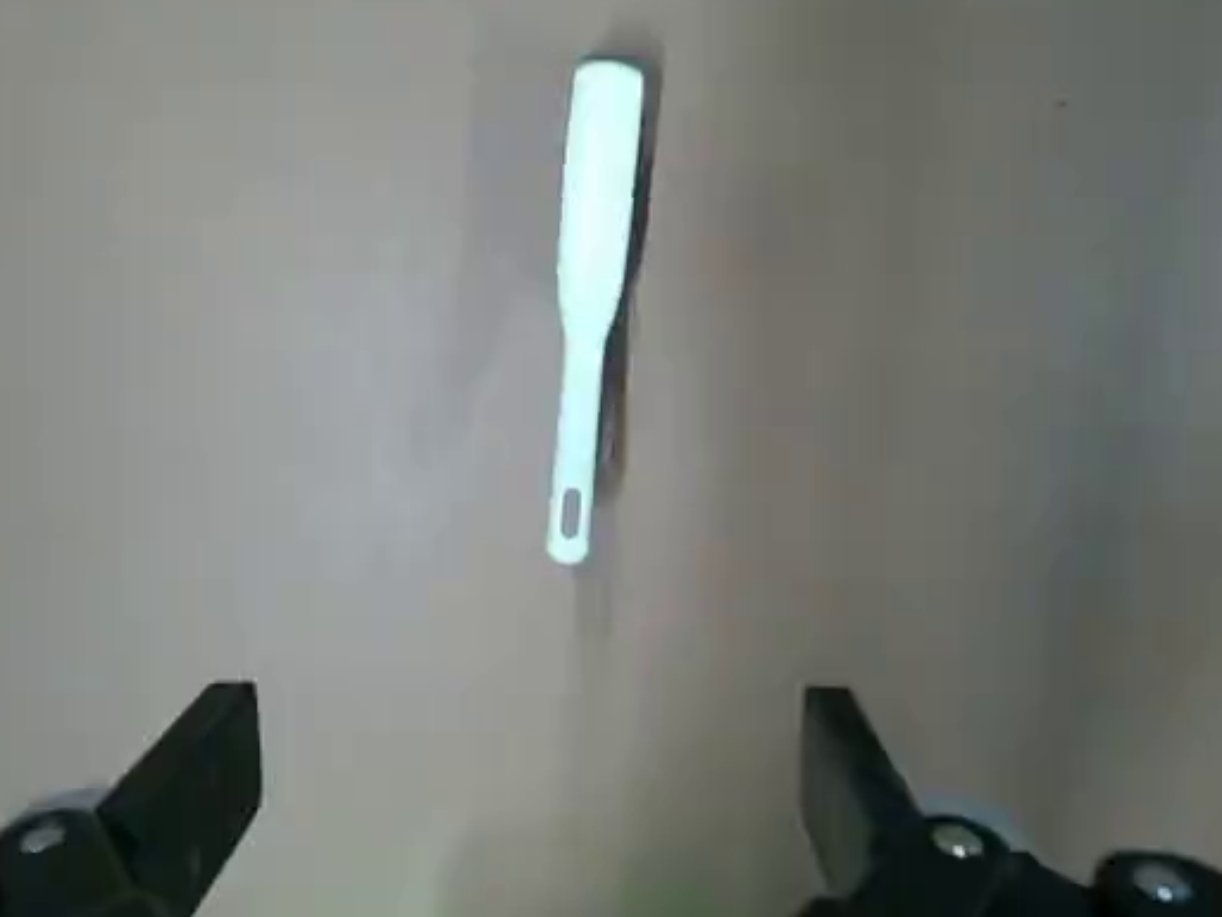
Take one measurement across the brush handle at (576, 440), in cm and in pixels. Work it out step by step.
Real span ~ 12.6 cm
Opposite edges: (566, 563), (585, 343)
Span in the image = sqrt((585 - 566)**2 + (563 - 343)**2) = 221 px
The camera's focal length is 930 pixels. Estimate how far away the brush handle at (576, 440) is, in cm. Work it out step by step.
Depth = focal length * real span / span in the image = 930 * 12.6 / 221 = 53.0 cm
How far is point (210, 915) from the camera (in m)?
0.676
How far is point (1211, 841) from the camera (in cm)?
64.9
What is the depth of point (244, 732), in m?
0.146
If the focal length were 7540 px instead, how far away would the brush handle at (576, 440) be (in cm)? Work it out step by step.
Depth = focal length * real span / span in the image = 7540 * 12.6 / 221 = 429.9 cm
